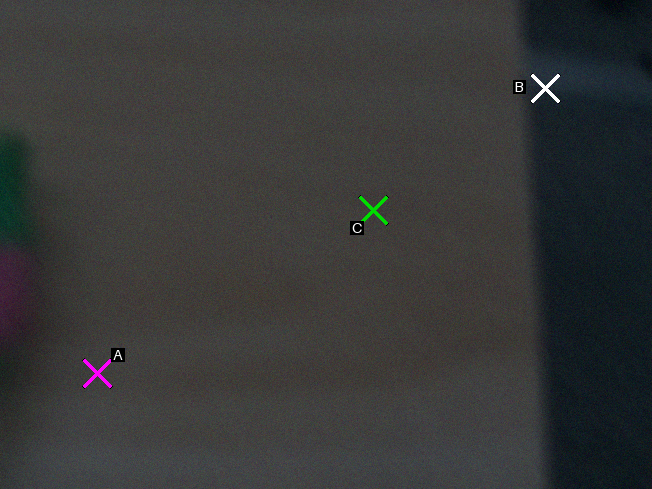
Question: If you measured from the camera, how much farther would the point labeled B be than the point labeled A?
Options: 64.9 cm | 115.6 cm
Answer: 115.6 cm

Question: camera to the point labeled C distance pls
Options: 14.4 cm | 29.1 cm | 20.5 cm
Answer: 20.5 cm

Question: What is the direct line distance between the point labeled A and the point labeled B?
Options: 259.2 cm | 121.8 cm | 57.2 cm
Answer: 121.8 cm

